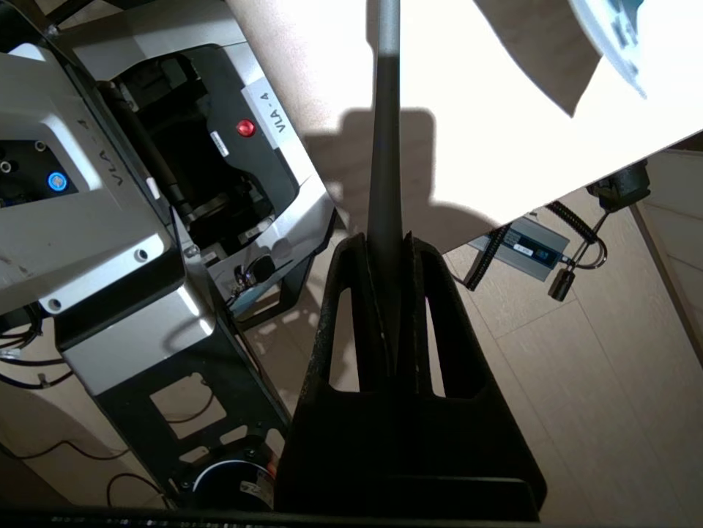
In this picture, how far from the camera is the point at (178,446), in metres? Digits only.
0.467

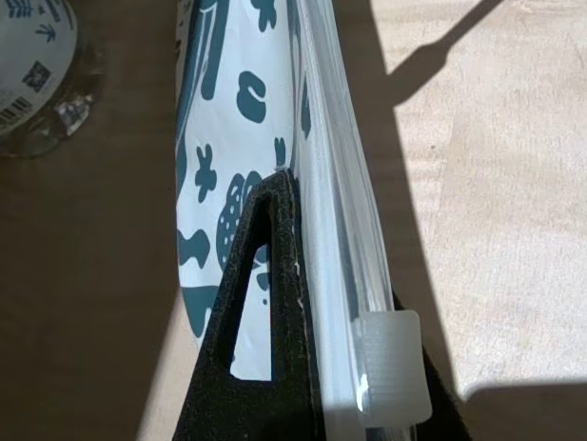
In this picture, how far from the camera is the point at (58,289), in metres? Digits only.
0.226

